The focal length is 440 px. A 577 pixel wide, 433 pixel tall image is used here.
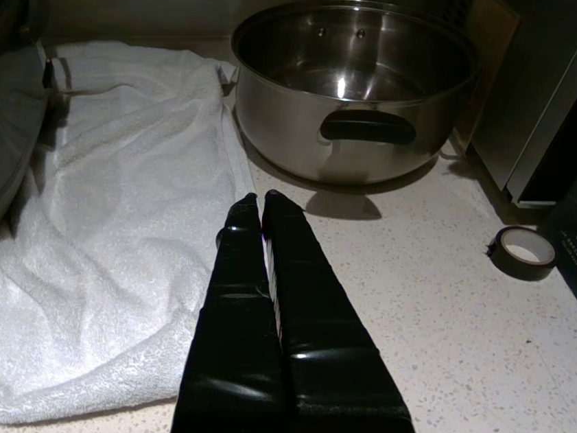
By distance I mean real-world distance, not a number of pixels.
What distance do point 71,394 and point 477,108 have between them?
0.453 m

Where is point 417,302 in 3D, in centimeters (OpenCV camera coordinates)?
(10.2, 7.0, 37.2)

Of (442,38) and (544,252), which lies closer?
(544,252)

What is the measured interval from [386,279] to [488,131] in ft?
0.627

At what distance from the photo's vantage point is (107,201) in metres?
0.423

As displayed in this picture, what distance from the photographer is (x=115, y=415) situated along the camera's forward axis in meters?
0.280

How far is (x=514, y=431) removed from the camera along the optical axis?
1.008 ft

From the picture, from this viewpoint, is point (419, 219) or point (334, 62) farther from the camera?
point (334, 62)

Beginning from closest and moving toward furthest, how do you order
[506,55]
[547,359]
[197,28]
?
[547,359]
[506,55]
[197,28]

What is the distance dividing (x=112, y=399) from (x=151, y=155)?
0.932 feet

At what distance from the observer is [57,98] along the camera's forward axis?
52.9 cm

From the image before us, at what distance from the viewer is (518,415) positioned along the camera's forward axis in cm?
31.5

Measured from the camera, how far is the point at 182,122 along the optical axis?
0.531m

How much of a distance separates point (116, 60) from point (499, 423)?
59.0 centimetres

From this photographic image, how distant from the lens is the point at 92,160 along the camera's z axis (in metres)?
0.464

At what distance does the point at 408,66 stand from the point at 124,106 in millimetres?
348

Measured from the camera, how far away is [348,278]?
1.251 feet

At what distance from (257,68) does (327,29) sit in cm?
11.1

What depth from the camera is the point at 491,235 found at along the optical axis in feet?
1.414

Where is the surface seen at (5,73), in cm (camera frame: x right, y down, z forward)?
(-23.9, -12.1, 34.8)

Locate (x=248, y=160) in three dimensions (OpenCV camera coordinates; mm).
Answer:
(-46, -61, 488)

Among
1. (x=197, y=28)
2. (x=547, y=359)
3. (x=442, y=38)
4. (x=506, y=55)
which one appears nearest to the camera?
(x=547, y=359)

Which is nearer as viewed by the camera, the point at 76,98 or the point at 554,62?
the point at 554,62
